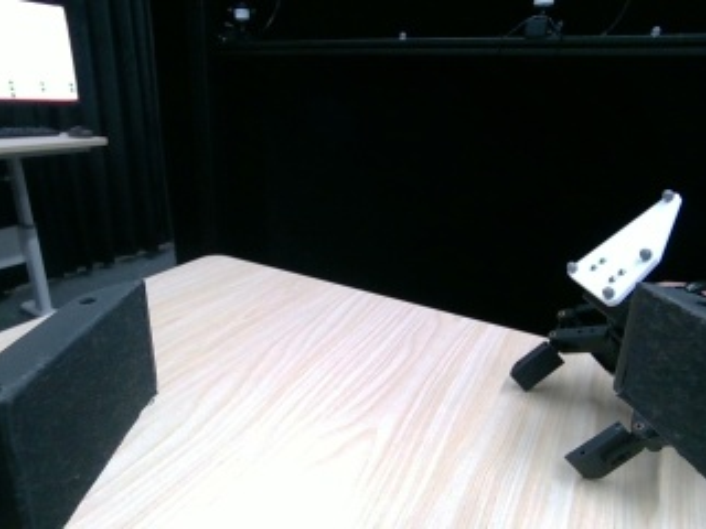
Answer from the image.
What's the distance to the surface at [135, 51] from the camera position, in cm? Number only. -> 235.0
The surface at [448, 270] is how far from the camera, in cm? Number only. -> 135.7
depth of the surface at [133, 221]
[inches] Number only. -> 100.2
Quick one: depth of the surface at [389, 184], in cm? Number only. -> 139.9
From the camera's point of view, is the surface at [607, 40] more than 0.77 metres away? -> yes
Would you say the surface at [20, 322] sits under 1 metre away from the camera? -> no
